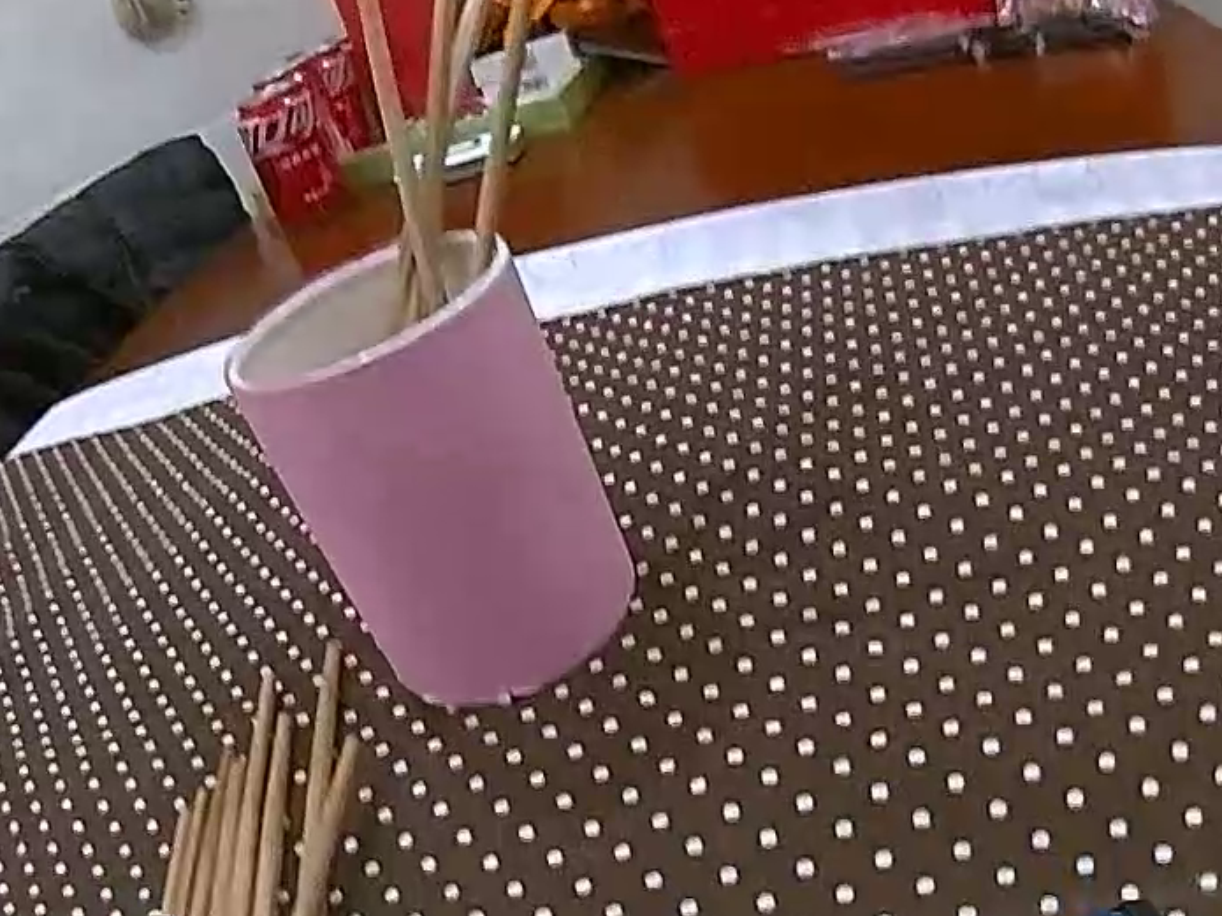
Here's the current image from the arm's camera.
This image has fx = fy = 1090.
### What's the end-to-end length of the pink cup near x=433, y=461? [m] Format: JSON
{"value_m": 0.135}

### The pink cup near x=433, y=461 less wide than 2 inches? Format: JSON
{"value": false}

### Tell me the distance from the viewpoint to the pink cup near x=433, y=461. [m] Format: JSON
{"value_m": 0.259}

